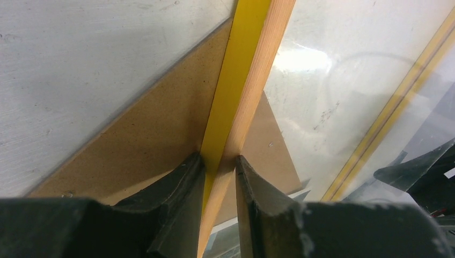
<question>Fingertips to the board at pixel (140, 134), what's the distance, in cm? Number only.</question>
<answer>5.2</answer>
